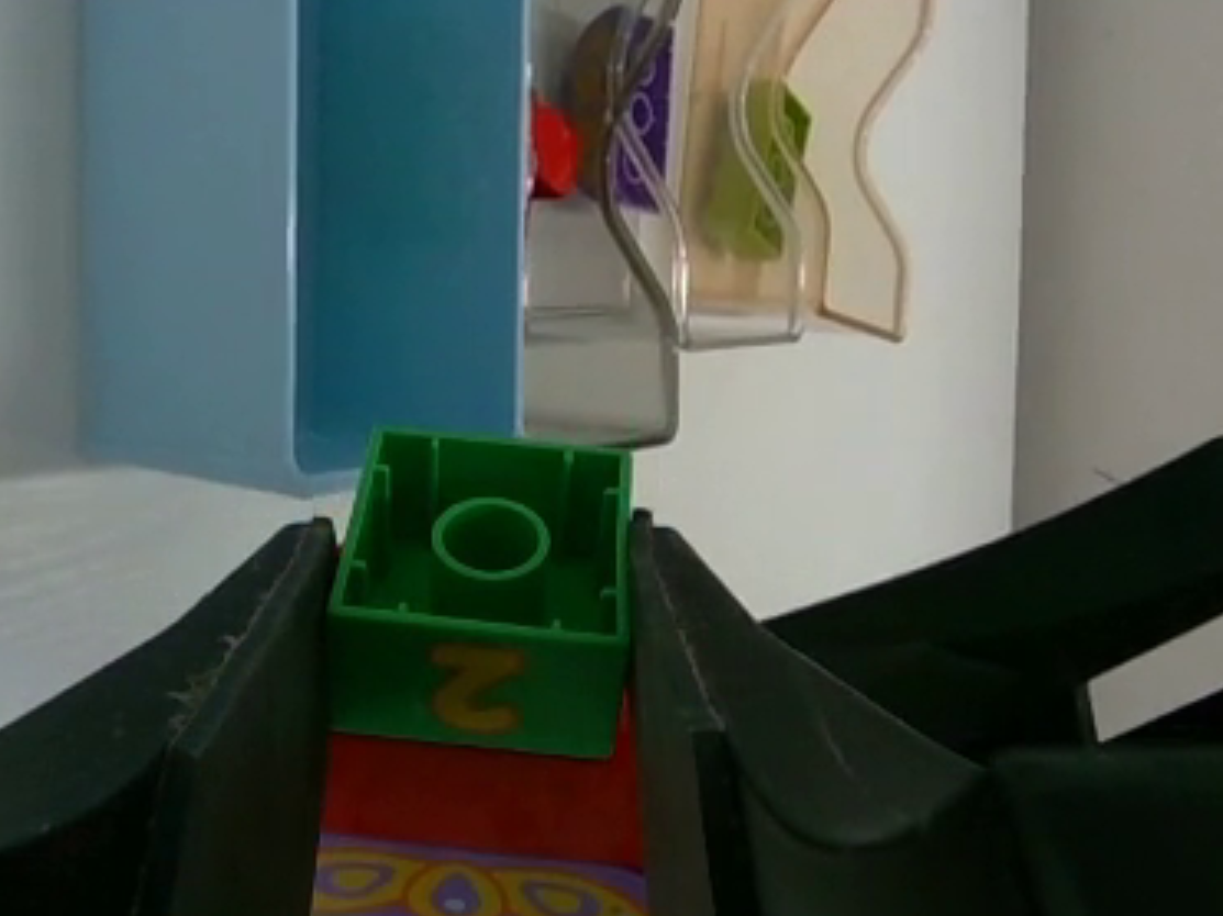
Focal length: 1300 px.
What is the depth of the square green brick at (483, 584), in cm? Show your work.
True span ~ 3.5 cm
Edge pixels: (467, 741), (499, 440)
Span in the image = sqrt((499 - 467)**2 + (741 - 440)**2) = 303 px
Depth = focal length * true span / span in the image = 1300 * 3.5 / 303 = 15.0 cm
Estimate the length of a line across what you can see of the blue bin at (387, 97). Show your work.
True span ~ 9.8 cm
Edge pixels: (87, 52), (525, 52)
Span in the image = 525 - 87 = 438 px
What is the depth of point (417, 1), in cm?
31.6
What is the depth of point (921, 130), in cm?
68.8
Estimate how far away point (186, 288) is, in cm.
26.7
